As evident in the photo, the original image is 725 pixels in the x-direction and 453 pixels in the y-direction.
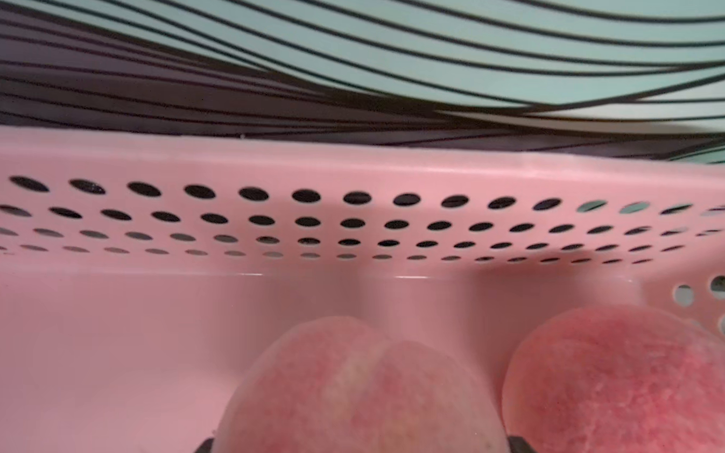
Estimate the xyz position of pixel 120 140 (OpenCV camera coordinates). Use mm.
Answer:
(-59, -19, 89)

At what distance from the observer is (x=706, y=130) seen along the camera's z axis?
145mm

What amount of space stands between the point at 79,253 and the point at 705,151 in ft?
0.839

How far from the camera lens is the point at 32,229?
0.120m

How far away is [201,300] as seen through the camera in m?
0.152

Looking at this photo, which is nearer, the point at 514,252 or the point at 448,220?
the point at 448,220

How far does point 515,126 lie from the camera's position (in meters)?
0.147

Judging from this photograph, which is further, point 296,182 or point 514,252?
point 514,252

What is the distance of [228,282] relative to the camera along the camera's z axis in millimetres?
156

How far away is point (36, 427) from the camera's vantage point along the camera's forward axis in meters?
0.130

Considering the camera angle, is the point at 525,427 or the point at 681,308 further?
the point at 681,308

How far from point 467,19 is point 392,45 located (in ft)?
0.077

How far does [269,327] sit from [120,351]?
2.30 inches

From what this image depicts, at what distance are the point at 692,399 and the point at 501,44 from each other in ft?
0.356

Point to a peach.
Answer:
(358, 394)

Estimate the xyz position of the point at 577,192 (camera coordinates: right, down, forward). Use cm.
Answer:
(6.3, -0.9, 10.6)

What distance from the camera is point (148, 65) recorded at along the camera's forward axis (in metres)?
0.131

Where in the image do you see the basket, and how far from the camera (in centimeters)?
[355, 165], 9.4 centimeters

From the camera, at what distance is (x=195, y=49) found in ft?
0.410
